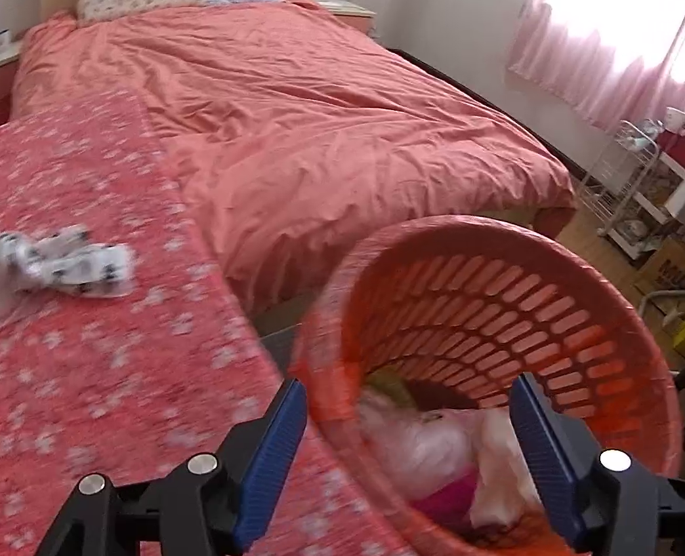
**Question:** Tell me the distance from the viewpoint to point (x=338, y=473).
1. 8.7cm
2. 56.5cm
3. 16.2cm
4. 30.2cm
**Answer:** 3

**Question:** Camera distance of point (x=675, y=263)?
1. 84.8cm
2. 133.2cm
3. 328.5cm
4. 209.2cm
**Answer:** 2

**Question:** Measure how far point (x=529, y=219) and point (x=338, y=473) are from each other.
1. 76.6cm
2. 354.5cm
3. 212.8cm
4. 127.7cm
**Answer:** 4

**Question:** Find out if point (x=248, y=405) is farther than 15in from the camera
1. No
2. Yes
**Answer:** 1

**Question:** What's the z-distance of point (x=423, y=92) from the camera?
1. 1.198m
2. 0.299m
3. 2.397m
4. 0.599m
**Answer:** 1

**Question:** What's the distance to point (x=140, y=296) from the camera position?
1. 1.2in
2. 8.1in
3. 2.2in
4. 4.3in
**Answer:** 2

